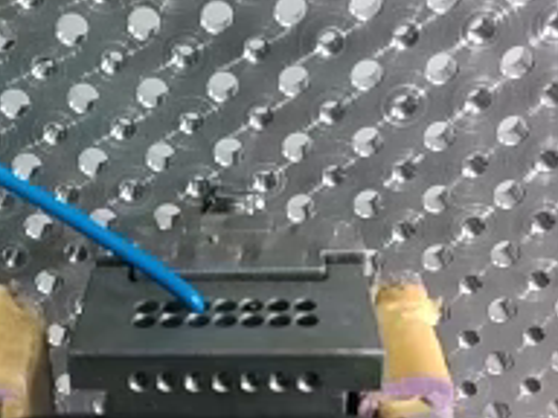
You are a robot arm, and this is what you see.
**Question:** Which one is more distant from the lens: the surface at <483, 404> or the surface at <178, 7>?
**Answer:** The surface at <483, 404>

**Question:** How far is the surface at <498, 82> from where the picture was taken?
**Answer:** Approx. 245 mm

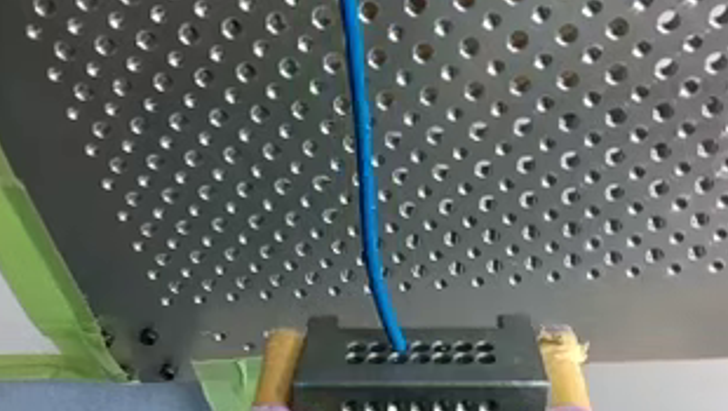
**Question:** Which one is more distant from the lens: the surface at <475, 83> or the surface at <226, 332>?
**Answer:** The surface at <226, 332>

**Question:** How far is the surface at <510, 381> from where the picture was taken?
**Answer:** Approx. 105 mm

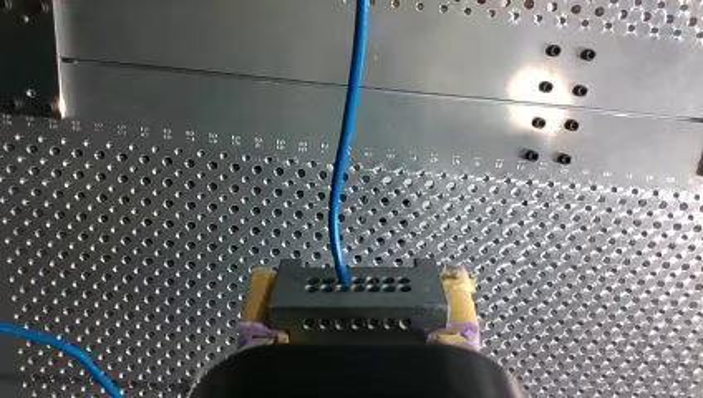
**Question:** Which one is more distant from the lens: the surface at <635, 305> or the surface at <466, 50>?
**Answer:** The surface at <635, 305>

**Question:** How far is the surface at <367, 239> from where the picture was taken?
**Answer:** Approx. 478 mm

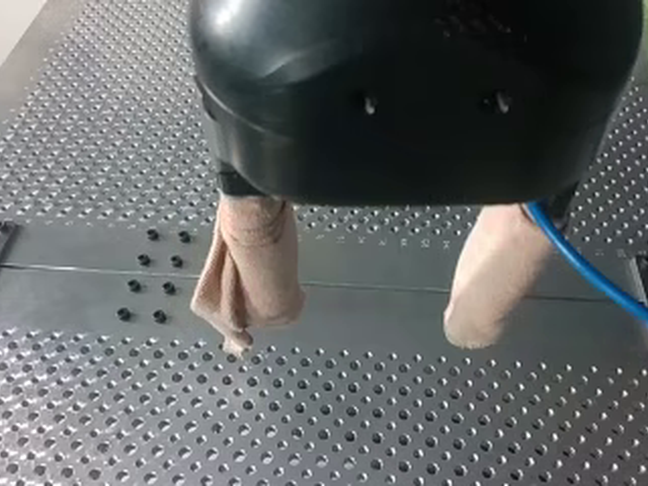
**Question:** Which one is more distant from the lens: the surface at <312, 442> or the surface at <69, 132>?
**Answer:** The surface at <69, 132>

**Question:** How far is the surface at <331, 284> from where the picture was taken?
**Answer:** Approx. 547 mm

